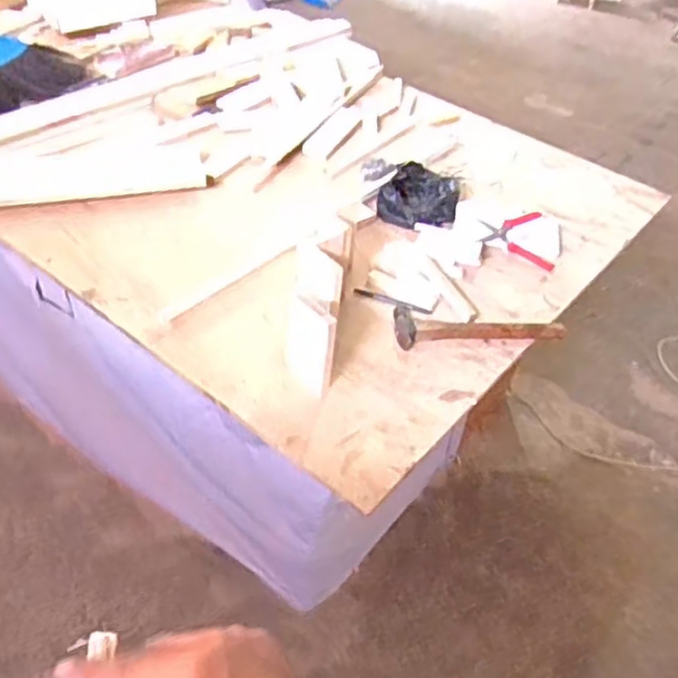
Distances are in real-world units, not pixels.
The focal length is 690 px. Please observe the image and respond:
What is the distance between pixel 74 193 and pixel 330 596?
1009 mm

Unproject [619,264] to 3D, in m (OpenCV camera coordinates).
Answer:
(0.947, -0.252, 2.315)

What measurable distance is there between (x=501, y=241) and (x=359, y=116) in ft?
1.691

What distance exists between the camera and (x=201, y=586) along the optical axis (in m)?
1.532

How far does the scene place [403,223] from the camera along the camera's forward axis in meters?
1.349

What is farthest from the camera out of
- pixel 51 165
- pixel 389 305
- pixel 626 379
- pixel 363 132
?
pixel 626 379

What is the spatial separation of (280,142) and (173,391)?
59.6 cm

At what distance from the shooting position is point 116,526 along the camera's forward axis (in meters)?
1.636

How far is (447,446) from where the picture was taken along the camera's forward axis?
5.978 ft

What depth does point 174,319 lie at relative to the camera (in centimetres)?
114.9

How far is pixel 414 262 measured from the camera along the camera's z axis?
128.7 centimetres

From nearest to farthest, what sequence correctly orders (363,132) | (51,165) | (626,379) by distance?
(51,165), (363,132), (626,379)

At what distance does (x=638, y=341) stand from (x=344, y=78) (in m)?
1.217

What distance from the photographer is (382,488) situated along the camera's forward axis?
0.960 metres

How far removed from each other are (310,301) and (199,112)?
0.789m

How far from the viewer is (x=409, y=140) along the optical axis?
62.66 inches

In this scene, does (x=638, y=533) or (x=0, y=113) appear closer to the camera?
(x=0, y=113)

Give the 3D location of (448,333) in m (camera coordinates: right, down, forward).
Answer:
(0.184, -0.010, 1.159)

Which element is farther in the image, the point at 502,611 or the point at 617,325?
the point at 617,325

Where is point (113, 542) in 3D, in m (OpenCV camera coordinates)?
(-0.527, 0.476, 1.604)

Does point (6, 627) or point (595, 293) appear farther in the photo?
point (595, 293)

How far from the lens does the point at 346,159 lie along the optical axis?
1.528 metres

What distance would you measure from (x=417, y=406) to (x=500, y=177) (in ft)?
2.516
